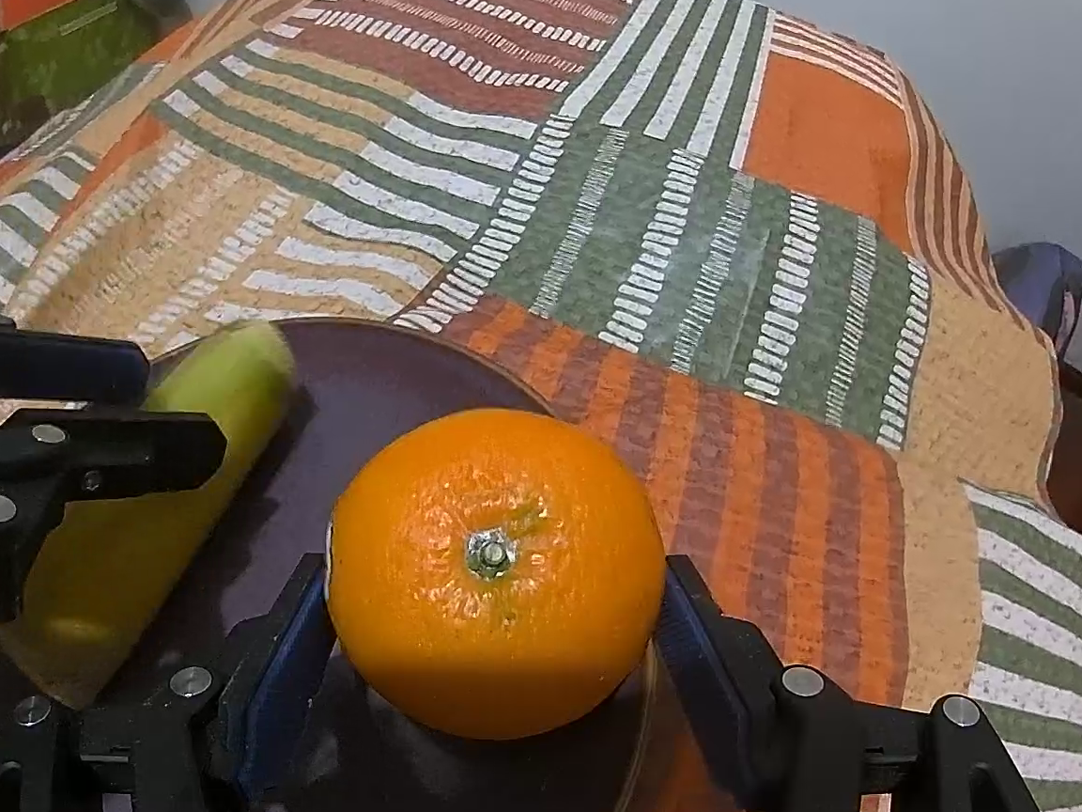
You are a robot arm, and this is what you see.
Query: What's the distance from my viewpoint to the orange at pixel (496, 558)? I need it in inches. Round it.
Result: It's 3 inches away.
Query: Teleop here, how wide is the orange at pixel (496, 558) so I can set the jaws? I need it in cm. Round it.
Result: roughly 6 centimetres
